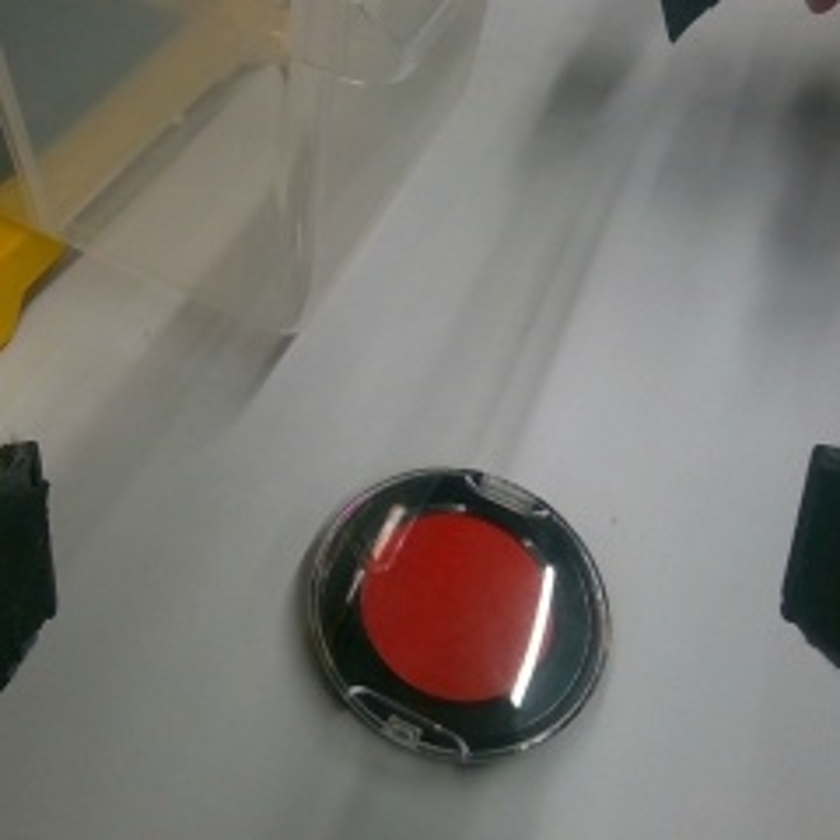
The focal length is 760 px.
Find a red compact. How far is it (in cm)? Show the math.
Pixel: (456, 586)
Edges: (373, 487), (542, 741)
Span in pixels = sqrt((542 - 373)^2 + (741 - 487)^2) = 305 px
Physical span: about 6.2 cm
Depth = focal length * physical span / span in pixels = 760 * 6.2 / 305 = 15.4 cm
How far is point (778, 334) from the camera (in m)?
0.22
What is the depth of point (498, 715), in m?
0.15
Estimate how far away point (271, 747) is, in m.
0.15
